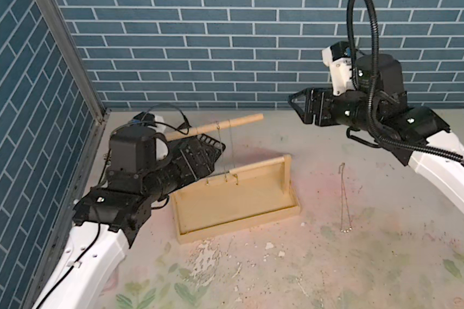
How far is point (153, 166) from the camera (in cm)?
61.0
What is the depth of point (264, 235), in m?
0.97
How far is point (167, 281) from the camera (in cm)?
89.6
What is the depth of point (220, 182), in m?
1.05
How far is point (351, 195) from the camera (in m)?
1.04
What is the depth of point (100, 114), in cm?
125.2
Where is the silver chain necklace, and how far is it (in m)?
(345, 218), 0.999 m
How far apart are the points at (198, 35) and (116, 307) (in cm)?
68.8
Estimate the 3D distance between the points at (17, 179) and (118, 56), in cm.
42.5
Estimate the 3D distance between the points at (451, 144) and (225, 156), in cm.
68.1
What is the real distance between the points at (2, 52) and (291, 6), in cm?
64.7
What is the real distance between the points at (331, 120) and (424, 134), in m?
0.19
